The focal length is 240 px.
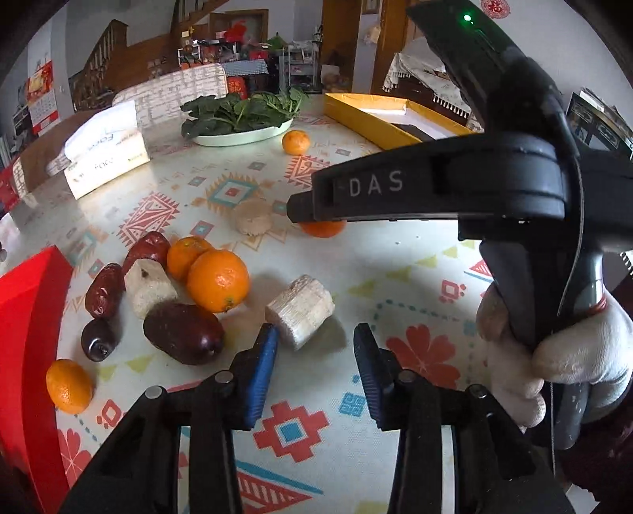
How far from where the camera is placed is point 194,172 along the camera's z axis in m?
0.252

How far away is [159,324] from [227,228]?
0.103 metres

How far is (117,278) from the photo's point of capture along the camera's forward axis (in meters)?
0.128

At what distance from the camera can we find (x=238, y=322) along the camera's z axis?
139 millimetres

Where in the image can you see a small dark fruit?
(99, 340)

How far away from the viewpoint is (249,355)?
90 millimetres

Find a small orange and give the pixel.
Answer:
[69,385]

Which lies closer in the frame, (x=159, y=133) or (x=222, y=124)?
(x=222, y=124)

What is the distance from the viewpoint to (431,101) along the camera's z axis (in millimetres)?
1144

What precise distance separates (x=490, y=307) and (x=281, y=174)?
23.2 centimetres

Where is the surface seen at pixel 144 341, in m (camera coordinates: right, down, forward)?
(-0.109, 0.048, 0.122)

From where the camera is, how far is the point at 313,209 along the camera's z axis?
8.9 centimetres

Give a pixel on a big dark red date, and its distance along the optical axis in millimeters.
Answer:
(184, 332), 103 millimeters

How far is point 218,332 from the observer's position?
109mm

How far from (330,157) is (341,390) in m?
0.262

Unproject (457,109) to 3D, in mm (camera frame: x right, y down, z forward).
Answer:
(826, -917, 1018)

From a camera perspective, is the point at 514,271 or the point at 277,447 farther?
the point at 277,447

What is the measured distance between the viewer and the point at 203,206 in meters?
0.208

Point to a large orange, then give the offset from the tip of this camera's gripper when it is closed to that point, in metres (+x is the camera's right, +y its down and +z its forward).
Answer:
[217, 280], offset (-0.051, -0.027, -0.010)

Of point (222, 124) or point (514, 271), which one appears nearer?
point (514, 271)

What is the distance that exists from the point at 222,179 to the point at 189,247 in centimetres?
13.5
